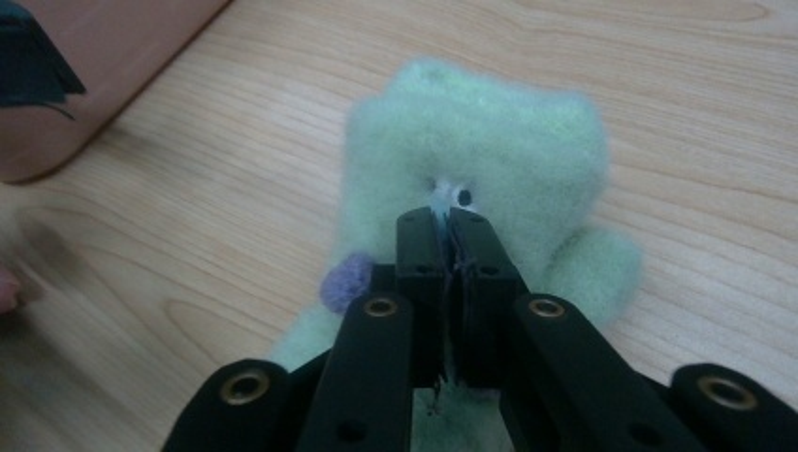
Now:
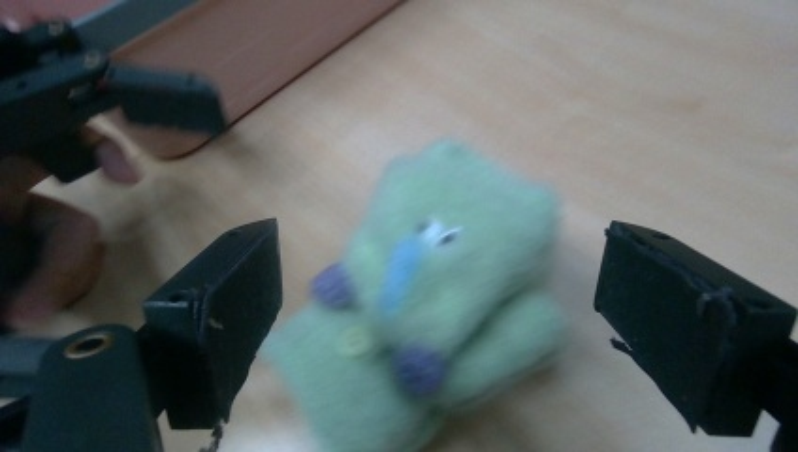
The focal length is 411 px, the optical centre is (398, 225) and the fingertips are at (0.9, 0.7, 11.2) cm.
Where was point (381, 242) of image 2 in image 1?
[385, 214]
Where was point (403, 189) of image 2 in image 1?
[388, 137]
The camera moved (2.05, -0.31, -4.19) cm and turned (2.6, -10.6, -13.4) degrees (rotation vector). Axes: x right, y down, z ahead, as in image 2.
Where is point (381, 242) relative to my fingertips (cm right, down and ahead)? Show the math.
In image 1: (385, 214)
Lens distortion: small
With the camera's turn undone = (385, 214) rotated by (-2.6, 10.6, 13.4) degrees = (462, 239)
Shift in x = 462 - 381 = 81 px
Pixels from centre = 462 - 398 = 64 px
Depth = (focal length * move right - pixels from centre * move ahead) / shift = (411 * 2.05 - 64 * (-4.19)) / 81 = (842.55 - (-268.16)) / 81 = 1110.71 / 81 = 13.7 cm
Right of the camera = (x - centre x) * depth / focal length = (381 - 398) * 13.7 / 411 = -0.6 cm
Down from the camera = (y - centre y) * depth / focal length = (242 - 225) * 13.7 / 411 = 0.6 cm
From the fingertips = (right, down, depth) - fingertips = (-0.6, 0.6, 13.7) - (0.9, 0.7, 11.2) = (-1.5, -0.1, 2.5) cm
If I closed now, would that point be between the fingertips? no
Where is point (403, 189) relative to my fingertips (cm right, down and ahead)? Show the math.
In image 1: (388, 137)
Lens distortion: small
With the camera's turn undone = (388, 137) rotated by (-2.6, 10.6, 13.4) degrees = (483, 164)
Shift in x = 483 - 403 = 80 px
Pixels from centre = 483 - 398 = 85 px
Depth = (focal length * move right - pixels from centre * move ahead) / shift = (411 * 2.05 - 85 * (-4.19)) / 80 = (842.55 - (-356.15)) / 80 = 1198.7 / 80 = 15.0 cm
Right of the camera = (x - centre x) * depth / focal length = (403 - 398) * 15.0 / 411 = 0.2 cm
Down from the camera = (y - centre y) * depth / focal length = (189 - 225) * 15.0 / 411 = -1.3 cm
From the fingertips = (right, down, depth) - fingertips = (0.2, -1.3, 15.0) - (0.9, 0.7, 11.2) = (-0.7, -2.0, 3.8) cm
If I closed now, would that point be between the fingertips? no
